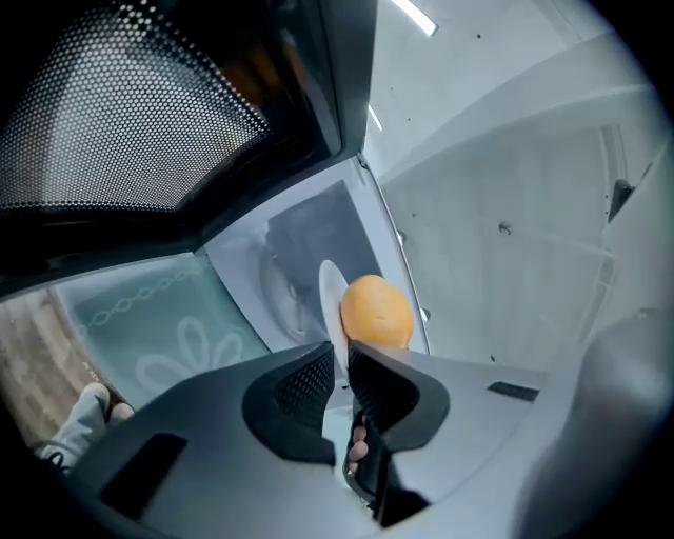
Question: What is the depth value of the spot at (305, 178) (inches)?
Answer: Somewhere near 5.7 inches.

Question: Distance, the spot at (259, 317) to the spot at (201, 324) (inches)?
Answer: ~3.2 inches

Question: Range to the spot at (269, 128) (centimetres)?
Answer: Roughly 8.3 centimetres from the viewpoint.

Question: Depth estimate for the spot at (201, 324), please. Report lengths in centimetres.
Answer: Roughly 15.5 centimetres.

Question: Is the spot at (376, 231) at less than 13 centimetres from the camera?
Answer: No

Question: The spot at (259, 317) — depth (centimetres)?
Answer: Looks like 21.7 centimetres.

